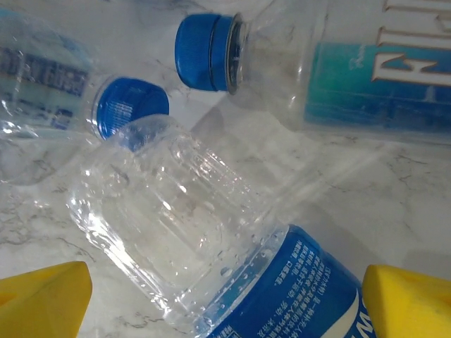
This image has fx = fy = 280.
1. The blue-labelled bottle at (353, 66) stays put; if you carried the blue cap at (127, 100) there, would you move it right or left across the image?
right
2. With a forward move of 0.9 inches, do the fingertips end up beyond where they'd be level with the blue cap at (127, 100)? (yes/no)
No.
